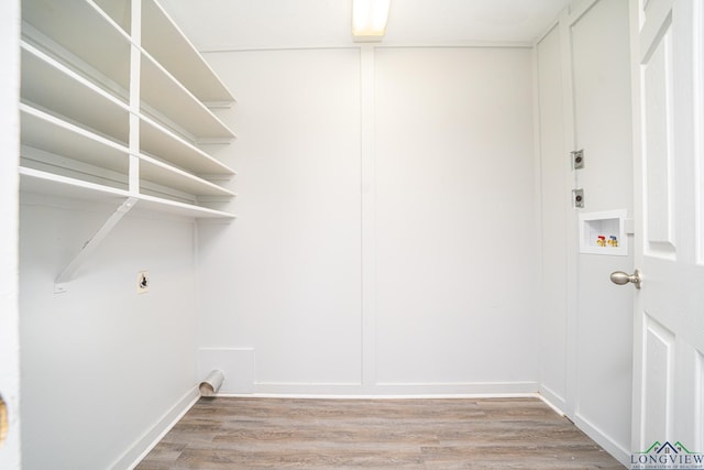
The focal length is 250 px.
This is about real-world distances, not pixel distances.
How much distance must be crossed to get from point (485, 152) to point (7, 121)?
211cm

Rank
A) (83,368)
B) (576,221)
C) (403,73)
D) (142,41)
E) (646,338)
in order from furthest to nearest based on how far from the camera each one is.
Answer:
(403,73)
(576,221)
(142,41)
(83,368)
(646,338)

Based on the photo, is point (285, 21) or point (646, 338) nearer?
point (646, 338)

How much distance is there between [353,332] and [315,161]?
4.10 ft

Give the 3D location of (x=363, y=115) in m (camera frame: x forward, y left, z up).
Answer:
(1.81, -0.08, 0.85)

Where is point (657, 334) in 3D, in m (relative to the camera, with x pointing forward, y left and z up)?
(0.82, -0.98, -0.32)

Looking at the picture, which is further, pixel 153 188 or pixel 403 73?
pixel 403 73

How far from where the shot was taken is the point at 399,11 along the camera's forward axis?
1.57 m

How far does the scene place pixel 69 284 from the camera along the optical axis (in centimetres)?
103

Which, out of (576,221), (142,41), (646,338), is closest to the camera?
(646,338)

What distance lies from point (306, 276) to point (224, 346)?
0.75 metres

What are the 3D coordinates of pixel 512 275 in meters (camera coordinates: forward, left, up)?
(1.80, -1.13, -0.29)

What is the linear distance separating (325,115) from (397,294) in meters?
1.38

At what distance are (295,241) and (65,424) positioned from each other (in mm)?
1298

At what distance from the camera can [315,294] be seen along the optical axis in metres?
1.81

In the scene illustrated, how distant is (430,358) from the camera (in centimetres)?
179

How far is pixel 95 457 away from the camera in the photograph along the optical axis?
3.65ft

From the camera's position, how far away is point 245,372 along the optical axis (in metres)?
1.78

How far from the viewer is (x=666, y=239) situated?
78 centimetres

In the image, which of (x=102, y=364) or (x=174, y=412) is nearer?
(x=102, y=364)

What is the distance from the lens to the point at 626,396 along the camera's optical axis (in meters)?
1.25

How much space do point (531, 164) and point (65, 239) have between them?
2599 mm

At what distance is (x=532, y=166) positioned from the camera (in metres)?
1.81
